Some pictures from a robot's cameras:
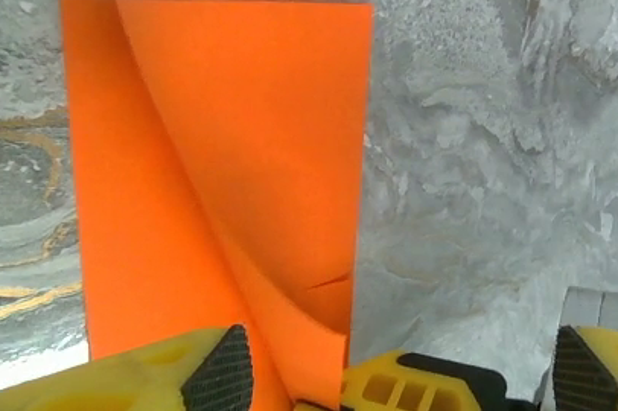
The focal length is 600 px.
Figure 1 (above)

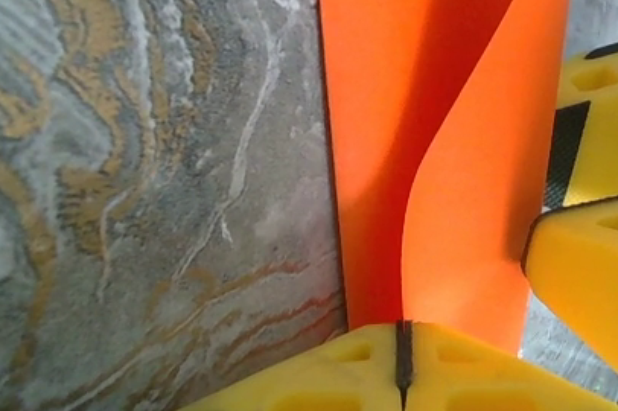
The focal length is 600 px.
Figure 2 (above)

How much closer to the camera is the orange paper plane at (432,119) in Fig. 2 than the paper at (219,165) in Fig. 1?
2.7 inches

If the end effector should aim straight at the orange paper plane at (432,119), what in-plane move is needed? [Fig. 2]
Right: 0.2 inches; up: 1.2 inches

